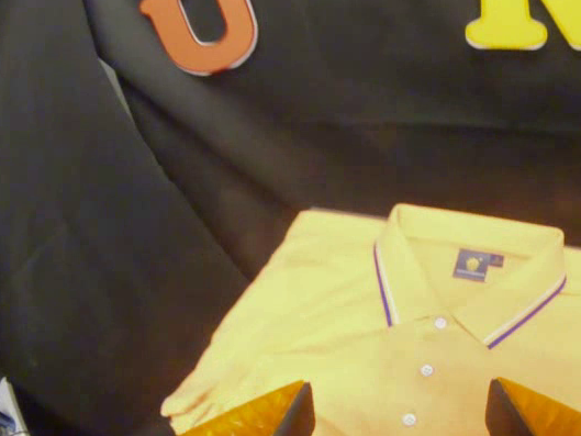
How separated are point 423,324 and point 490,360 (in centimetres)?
5.6

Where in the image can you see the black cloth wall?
(23,212)

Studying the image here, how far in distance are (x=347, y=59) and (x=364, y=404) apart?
2.263ft

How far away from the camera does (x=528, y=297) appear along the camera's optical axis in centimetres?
19.4

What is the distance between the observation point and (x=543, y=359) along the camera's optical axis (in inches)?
6.46

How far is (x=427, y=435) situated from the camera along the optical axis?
161 millimetres

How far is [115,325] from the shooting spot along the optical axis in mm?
977

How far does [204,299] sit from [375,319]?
1.051 metres

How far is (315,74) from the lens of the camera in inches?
28.02

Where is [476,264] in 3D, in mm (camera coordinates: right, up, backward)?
(131, -37, -225)

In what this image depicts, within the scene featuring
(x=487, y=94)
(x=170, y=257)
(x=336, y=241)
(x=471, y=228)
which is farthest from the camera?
(x=170, y=257)

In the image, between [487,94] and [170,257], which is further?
[170,257]

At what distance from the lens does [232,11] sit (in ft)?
2.134

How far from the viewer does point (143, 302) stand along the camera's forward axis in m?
1.040

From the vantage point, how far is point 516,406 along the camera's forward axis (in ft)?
0.300

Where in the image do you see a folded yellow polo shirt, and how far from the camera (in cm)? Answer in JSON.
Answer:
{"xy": [424, 366], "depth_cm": 19.8}

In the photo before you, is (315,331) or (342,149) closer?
(315,331)

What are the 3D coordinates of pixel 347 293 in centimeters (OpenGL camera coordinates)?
(4.4, -6.9, -27.2)

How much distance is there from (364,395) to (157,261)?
38.64 inches
